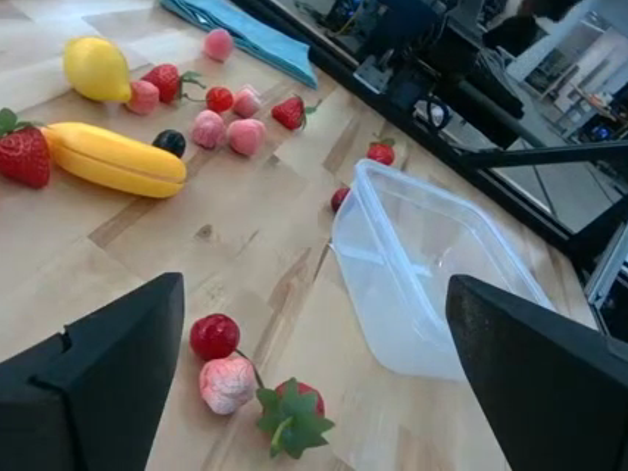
<question>the move from the banana seen at [99, 155] to the red cherry seen at [216, 333] in camera left/right, up/down, forward/back?</question>
<answer>Right by 3.4 inches, then down by 4.4 inches, then back by 1.7 inches.</answer>
<question>If the fingers spread to 3 inches, is the banana seen at [99, 155] too wide for them? (yes/no)</question>
<answer>No.</answer>
